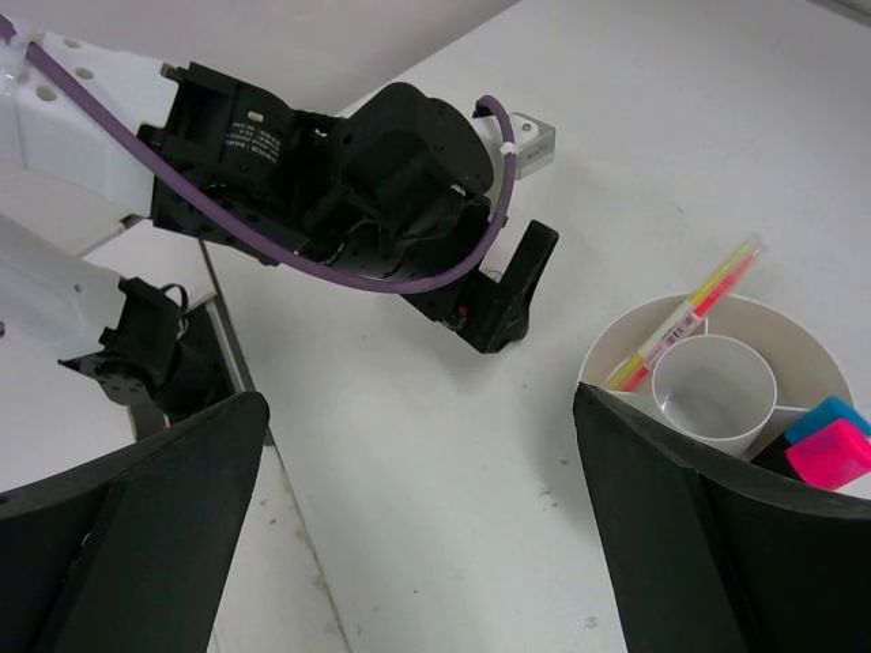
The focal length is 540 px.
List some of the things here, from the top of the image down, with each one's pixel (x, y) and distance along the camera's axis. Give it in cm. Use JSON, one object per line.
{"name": "yellow and pink highlighter", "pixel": [693, 310], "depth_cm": 33.0}
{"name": "white round desk organizer", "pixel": [806, 373], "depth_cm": 32.3}
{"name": "pink capped marker", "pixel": [837, 455], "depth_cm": 26.0}

